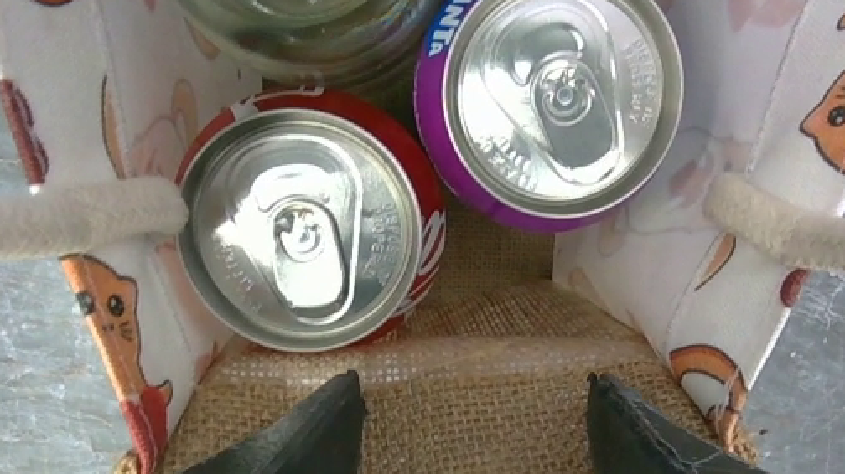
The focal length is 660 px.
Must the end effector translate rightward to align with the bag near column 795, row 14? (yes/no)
yes

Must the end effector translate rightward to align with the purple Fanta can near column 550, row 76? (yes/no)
yes

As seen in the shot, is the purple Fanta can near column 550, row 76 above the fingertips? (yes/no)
yes

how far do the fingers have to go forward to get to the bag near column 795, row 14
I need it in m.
0.067

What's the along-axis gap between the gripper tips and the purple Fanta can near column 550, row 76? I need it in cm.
5.7

